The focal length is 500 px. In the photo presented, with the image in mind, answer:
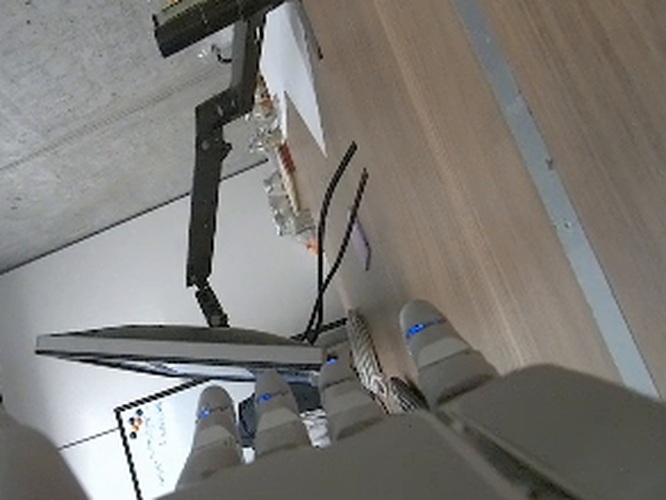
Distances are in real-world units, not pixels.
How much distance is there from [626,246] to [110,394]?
7.226 feet

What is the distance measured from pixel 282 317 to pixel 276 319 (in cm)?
3.0

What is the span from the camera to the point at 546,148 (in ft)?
0.860

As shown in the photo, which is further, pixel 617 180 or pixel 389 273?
pixel 389 273

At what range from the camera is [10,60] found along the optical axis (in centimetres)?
120.0

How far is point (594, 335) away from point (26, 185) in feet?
6.139

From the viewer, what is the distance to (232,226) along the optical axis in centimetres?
223.6

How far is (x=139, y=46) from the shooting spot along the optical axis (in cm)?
140.3

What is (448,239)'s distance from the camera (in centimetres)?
41.0

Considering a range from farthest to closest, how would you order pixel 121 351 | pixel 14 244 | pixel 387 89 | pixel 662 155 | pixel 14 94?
pixel 14 244 → pixel 14 94 → pixel 121 351 → pixel 387 89 → pixel 662 155

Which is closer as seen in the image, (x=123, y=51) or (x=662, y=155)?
(x=662, y=155)

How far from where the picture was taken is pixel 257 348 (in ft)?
1.863

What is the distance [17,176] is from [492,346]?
173.8cm

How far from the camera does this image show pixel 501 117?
0.948 feet

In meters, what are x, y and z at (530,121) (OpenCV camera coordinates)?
(0.080, -0.049, 0.268)

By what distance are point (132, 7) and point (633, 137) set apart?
4.376 ft

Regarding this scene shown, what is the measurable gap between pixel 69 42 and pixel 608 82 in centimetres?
137.1

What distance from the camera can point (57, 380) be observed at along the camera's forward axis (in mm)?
2052

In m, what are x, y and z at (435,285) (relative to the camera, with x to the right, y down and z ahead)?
(0.079, 0.030, 0.471)

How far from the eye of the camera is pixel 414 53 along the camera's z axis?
36.6 centimetres

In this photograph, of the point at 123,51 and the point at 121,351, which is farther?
the point at 123,51

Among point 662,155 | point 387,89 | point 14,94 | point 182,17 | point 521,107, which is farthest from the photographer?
point 14,94

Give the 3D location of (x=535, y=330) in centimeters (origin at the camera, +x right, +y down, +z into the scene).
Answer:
(10.6, 4.4, 32.6)
